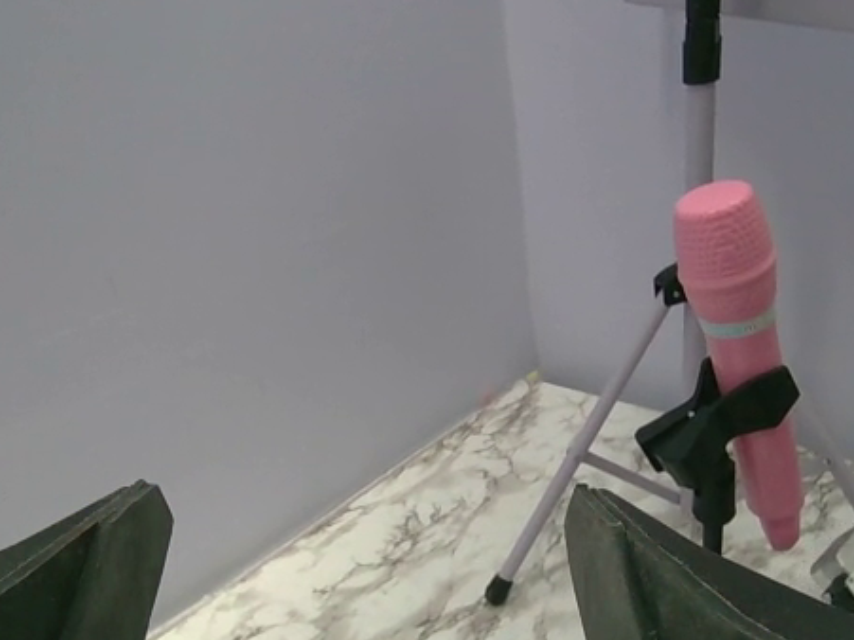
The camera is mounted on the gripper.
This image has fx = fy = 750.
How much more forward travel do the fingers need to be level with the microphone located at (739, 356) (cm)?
18.4 cm.
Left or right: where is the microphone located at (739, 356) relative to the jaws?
Right.
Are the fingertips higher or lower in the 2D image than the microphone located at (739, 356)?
Lower.
